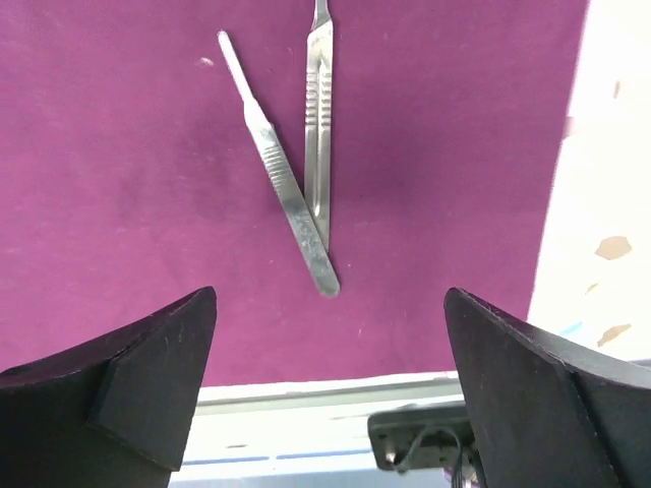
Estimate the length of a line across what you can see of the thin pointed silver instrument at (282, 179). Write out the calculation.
Physical span ≈ 12.8 cm
Edges: (219, 32), (333, 296)
Apparent span = sqrt((333 - 219)^2 + (296 - 32)^2) = 288 px
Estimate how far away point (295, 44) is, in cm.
13.8
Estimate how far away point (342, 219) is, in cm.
18.1
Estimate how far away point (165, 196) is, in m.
0.18
